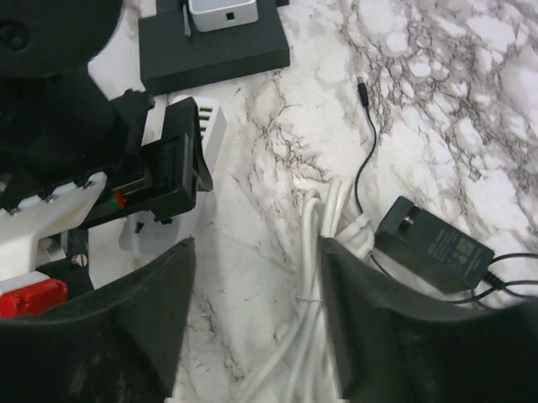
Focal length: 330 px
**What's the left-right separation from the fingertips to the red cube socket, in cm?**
Left 7.9 centimeters

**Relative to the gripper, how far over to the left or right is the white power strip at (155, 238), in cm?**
Left 8.7 centimeters

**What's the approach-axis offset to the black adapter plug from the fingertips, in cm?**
About 4.9 centimeters

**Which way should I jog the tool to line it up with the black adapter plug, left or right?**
Right

